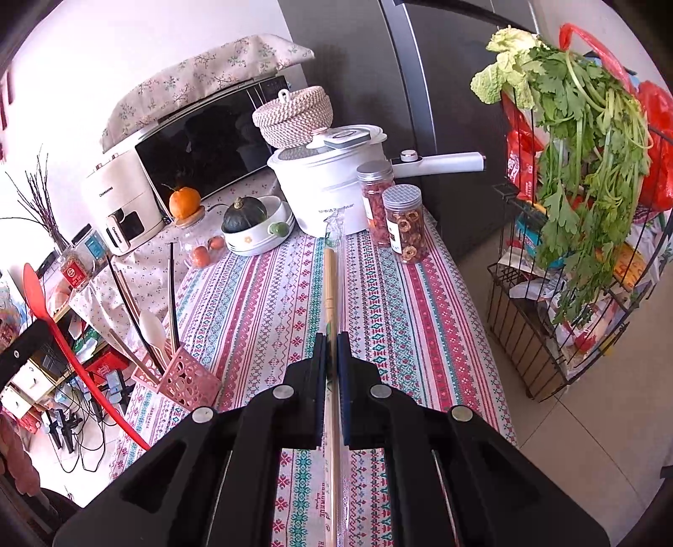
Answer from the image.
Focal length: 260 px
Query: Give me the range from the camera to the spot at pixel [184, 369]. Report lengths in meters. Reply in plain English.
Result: Around 0.279 m.
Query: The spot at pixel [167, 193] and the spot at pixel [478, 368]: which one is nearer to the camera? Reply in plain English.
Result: the spot at pixel [478, 368]
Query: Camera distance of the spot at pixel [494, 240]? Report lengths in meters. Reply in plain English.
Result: The camera is 0.801 m from the spot at pixel [494, 240].
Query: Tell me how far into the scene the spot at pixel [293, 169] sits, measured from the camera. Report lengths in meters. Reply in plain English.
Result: Its depth is about 0.419 m.
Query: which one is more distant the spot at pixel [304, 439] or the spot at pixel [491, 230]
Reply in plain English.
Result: Looks like the spot at pixel [491, 230].
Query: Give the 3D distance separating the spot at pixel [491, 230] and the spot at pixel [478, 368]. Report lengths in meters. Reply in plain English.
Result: About 0.729 m.
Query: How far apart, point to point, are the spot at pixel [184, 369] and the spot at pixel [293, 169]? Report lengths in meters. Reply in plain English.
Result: Best guess: 0.357 m.
